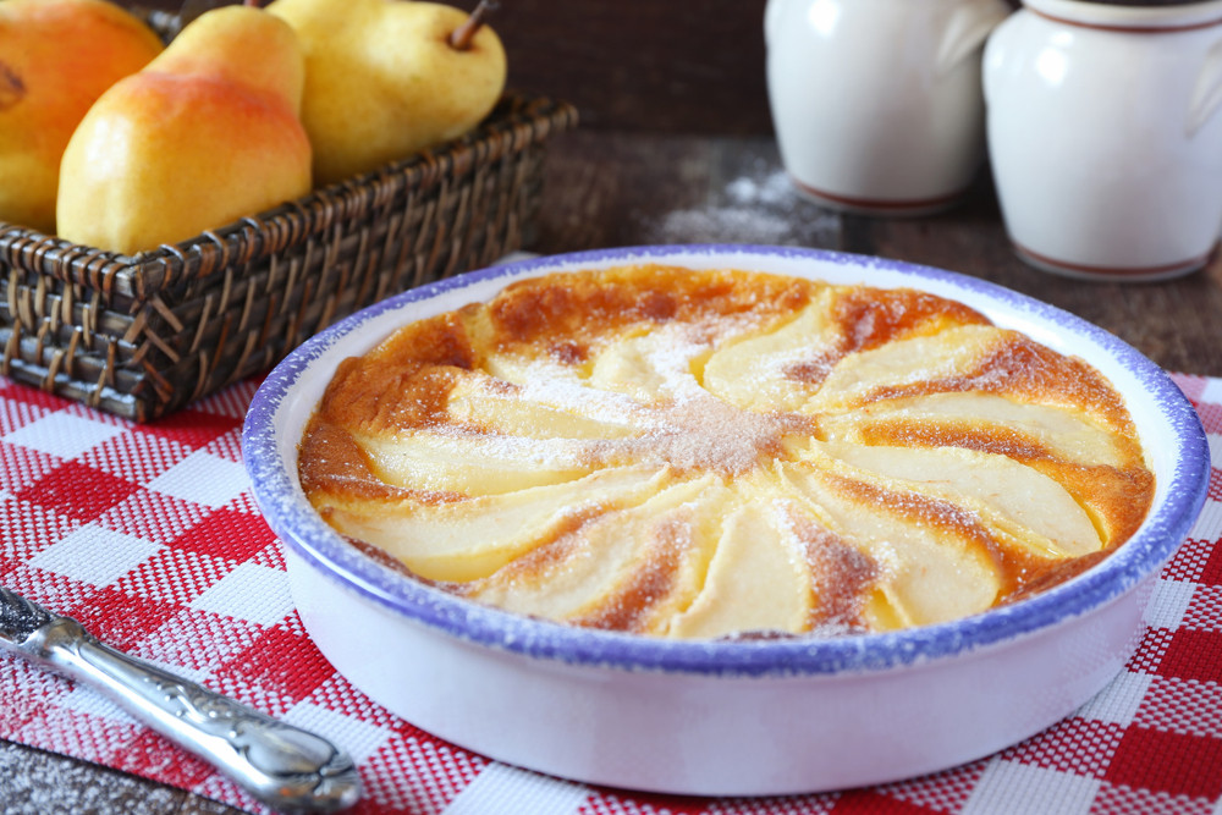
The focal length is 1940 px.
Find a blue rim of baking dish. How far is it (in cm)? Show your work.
Location: (726, 655)
Edges: (257, 501), (1195, 516)
Apparent size = √((1195 - 257)² + (516 - 501)²) = 938 px
Physical size ≈ 22.5 cm
Depth = focal length × physical size / apparent size = 1940 × 22.5 / 938 = 46.5 cm
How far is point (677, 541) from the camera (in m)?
0.507
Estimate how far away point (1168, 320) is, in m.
0.752
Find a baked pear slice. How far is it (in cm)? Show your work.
Location: (490, 521)
Edges: (339, 530), (671, 479)
Apparent size = √((671 - 339)² + (530 - 479)²) = 336 px
Physical size ≈ 9.0 cm
Depth = focal length × physical size / apparent size = 1940 × 9.0 / 336 = 52.0 cm
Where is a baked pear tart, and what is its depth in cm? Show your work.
Location: (726, 453)
Edges: (304, 441), (1148, 472)
Apparent size = √((1148 - 304)² + (472 - 441)²) = 845 px
Physical size ≈ 24.0 cm
Depth = focal length × physical size / apparent size = 1940 × 24.0 / 845 = 55.1 cm
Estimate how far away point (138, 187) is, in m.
0.617
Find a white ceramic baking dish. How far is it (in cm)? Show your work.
Location: (727, 678)
Edges: (295, 598), (1145, 598)
Apparent size = 1145 - 295 = 850 px
Physical size ≈ 20.3 cm
Depth = focal length × physical size / apparent size = 1940 × 20.3 / 850 = 46.3 cm
